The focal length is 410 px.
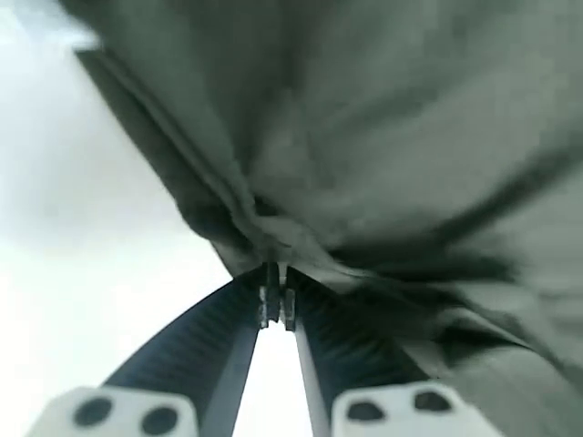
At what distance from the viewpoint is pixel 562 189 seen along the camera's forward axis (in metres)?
0.130

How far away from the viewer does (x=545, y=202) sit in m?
0.132

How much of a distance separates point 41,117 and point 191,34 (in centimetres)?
5.9

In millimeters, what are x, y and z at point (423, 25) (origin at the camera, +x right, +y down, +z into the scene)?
(38, -52, 115)

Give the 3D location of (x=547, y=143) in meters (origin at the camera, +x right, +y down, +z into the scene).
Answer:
(0.079, -0.021, 0.125)

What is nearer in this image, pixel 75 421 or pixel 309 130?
pixel 75 421

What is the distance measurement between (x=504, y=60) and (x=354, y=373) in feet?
0.311

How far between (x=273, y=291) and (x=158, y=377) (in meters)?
0.048

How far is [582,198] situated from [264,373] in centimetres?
13.2

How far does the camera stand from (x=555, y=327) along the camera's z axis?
0.491ft

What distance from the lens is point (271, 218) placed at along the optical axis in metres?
0.139

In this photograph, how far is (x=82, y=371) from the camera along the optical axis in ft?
0.560

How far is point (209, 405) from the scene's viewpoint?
0.078m

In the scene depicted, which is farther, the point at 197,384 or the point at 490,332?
the point at 490,332

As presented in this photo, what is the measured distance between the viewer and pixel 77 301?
0.159 m

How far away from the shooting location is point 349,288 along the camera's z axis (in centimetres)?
14.9

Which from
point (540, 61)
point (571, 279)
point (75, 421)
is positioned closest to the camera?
point (75, 421)
